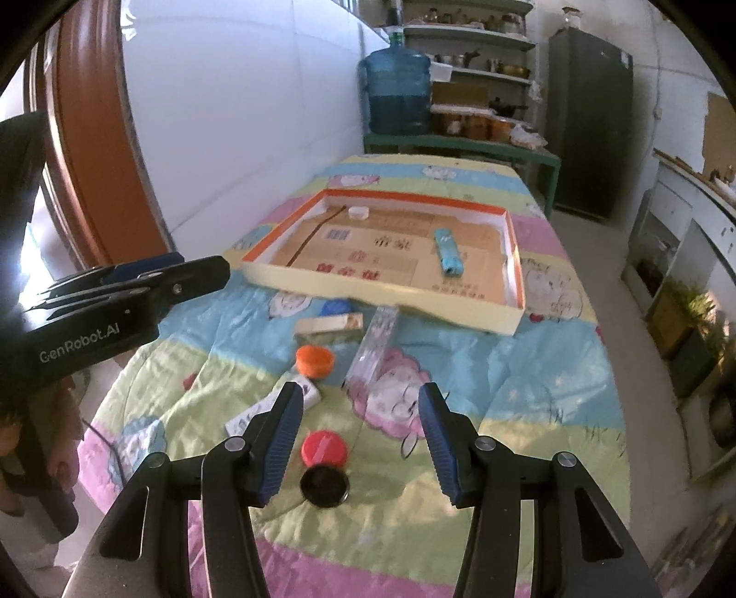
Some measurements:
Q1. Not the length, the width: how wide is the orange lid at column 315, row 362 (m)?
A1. 0.030

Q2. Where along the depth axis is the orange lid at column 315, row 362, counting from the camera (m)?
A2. 0.217

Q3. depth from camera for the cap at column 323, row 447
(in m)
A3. 0.171

